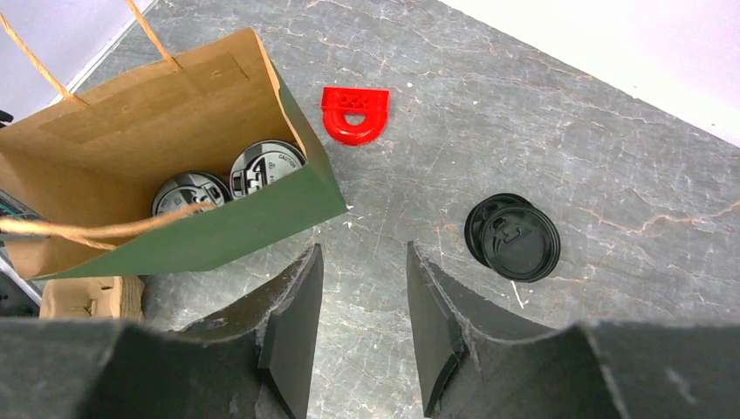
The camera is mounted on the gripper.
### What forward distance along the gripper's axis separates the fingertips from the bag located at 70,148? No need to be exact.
The bag located at 70,148 is 7 inches ahead.

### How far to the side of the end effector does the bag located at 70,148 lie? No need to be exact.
That's 10 inches to the left.

